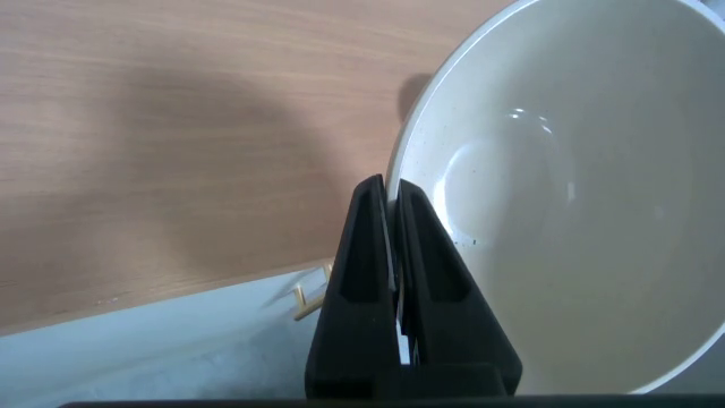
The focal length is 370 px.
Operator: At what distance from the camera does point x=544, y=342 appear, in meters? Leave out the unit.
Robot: 0.155
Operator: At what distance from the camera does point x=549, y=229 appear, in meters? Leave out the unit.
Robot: 0.176
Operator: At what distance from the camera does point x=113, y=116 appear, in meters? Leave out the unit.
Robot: 0.193
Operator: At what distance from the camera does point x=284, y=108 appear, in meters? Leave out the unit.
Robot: 0.256
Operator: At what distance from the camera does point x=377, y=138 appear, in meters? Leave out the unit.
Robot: 0.287
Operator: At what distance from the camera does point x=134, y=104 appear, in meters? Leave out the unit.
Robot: 0.202
